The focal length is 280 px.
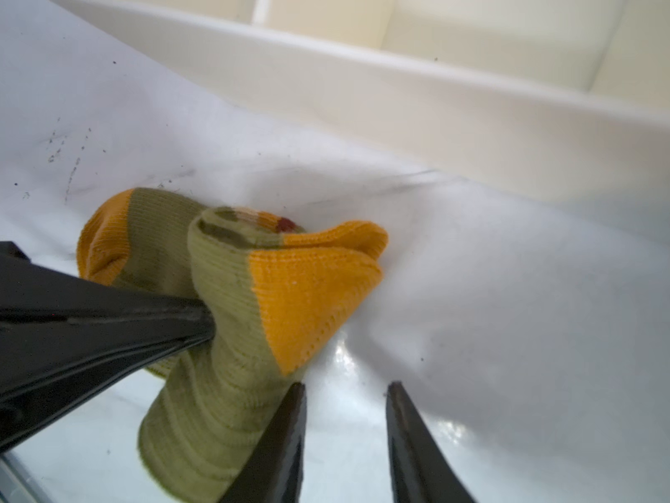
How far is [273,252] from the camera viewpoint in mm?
79

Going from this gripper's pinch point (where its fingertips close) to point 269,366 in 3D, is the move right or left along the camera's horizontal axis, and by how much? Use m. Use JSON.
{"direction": "left", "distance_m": 0.022}

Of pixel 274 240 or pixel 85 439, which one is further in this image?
pixel 85 439

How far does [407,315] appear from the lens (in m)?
0.11

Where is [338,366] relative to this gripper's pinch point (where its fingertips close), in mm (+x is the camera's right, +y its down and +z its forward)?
(0, 0, 28)

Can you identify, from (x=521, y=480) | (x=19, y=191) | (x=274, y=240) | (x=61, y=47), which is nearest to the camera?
(x=274, y=240)

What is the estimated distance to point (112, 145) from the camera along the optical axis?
0.528ft

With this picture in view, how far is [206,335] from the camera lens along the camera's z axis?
0.352 feet

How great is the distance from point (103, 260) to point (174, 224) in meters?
0.04

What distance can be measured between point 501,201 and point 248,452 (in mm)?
117

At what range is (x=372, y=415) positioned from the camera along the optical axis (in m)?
0.12

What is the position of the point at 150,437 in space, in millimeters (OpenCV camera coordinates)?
(-64, 60, 103)

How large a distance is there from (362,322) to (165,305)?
73 mm

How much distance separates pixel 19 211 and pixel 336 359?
0.773ft

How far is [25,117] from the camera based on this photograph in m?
0.19

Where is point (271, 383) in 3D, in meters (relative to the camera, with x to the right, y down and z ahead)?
(-0.020, 0.040, 0.094)

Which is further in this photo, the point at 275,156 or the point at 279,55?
the point at 275,156

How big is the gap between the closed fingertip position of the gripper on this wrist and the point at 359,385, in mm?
27

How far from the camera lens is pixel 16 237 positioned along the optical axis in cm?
19.8

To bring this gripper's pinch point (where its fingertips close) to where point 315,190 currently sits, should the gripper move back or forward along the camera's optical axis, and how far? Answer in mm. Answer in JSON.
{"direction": "forward", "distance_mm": 24}

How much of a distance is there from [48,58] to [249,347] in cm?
22.3

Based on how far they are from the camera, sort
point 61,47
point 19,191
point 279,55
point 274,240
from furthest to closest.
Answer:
point 19,191, point 61,47, point 274,240, point 279,55

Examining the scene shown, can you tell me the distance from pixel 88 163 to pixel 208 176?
9.0cm

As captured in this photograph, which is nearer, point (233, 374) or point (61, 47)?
point (233, 374)

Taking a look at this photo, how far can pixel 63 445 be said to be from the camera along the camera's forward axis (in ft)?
0.65

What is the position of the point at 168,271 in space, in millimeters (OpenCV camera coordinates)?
(-78, 8, 135)

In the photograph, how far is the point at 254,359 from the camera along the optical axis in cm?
8.9
